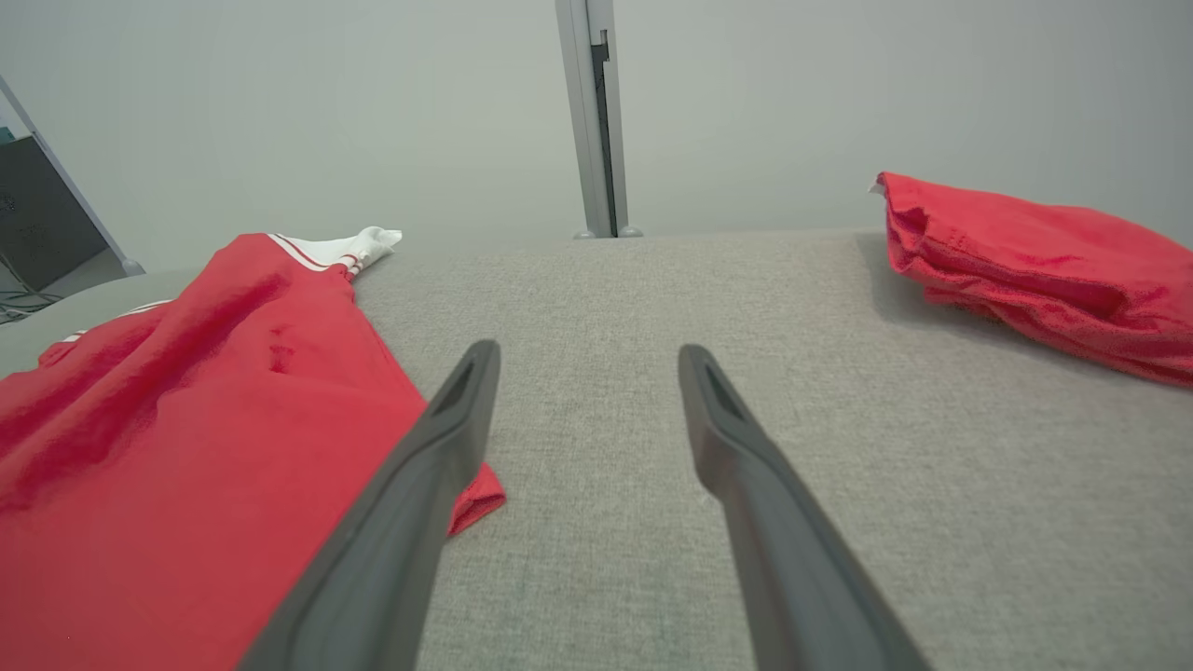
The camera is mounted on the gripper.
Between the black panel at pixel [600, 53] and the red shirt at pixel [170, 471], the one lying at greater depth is the black panel.
